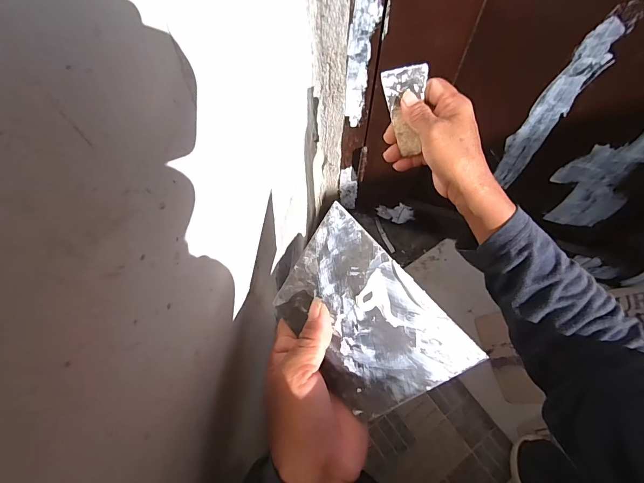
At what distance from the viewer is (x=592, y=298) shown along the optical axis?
33.8 centimetres

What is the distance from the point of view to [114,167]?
12.1 cm

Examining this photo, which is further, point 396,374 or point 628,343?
point 628,343

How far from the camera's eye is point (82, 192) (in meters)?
0.11

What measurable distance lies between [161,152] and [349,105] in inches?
18.54

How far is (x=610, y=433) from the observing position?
0.30 meters

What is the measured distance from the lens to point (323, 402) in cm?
23.2

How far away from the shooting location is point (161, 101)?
14.5 cm

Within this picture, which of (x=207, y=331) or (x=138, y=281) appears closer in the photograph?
(x=138, y=281)

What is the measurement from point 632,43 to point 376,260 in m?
0.40

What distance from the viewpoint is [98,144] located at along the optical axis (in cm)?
11.2

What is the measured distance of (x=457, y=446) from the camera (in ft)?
2.14

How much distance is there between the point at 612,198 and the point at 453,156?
428 millimetres

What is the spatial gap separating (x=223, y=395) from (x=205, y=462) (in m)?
0.05

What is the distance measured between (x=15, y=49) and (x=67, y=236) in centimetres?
5.0

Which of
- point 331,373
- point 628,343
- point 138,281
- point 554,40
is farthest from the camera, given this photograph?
point 554,40

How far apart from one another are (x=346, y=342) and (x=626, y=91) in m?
0.46

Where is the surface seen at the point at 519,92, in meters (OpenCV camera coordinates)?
(0.268, -0.202, 0.478)

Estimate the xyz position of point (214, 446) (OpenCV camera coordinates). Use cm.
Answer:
(-9.1, 17.3, 29.8)

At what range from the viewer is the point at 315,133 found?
613 mm

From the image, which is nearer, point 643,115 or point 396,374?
point 396,374

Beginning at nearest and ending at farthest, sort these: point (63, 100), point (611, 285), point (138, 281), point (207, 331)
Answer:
1. point (63, 100)
2. point (138, 281)
3. point (207, 331)
4. point (611, 285)

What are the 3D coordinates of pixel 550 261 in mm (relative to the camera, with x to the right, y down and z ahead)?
(224, 19, 345)
